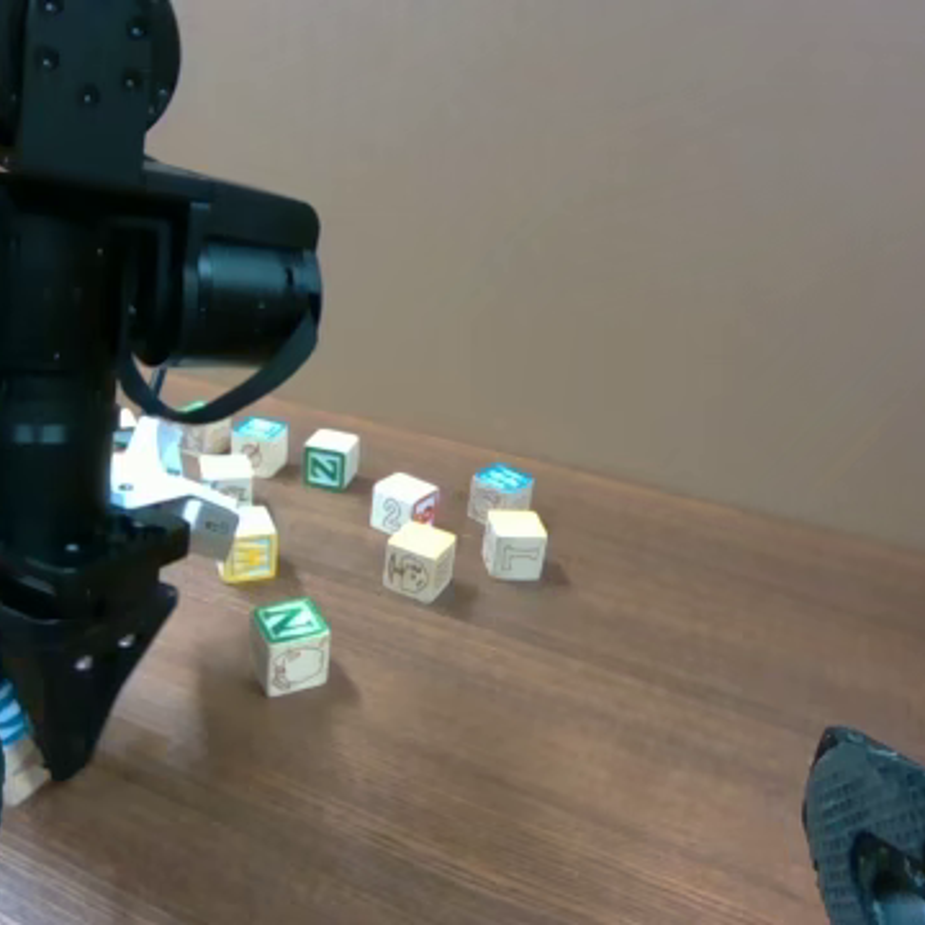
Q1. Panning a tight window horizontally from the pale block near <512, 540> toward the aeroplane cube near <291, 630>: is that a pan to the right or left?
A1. left

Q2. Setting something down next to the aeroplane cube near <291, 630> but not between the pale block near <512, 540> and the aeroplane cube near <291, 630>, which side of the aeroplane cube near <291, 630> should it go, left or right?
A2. left

